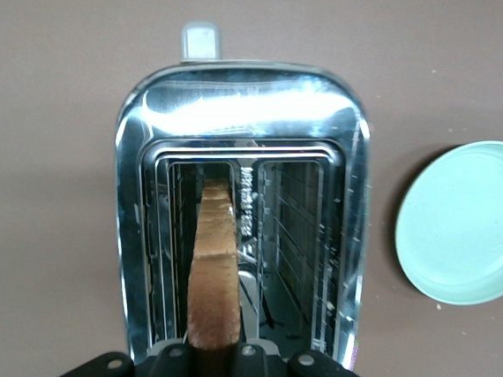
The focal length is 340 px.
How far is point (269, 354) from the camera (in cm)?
13.1
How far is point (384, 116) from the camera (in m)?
0.383
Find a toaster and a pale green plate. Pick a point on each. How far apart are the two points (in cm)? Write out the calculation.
Toaster: at (278, 129), depth: about 19.0 cm
Pale green plate: at (457, 229), depth: about 41.4 cm
Difference across the image: about 25.7 cm
Depth difference = 41.4 - 19.0 = 22.4 cm
Distance = sqrt(difference across the image^2 + depth difference^2) = sqrt(25.7^2 + 22.4^2) = 34.1 cm
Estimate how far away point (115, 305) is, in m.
0.397
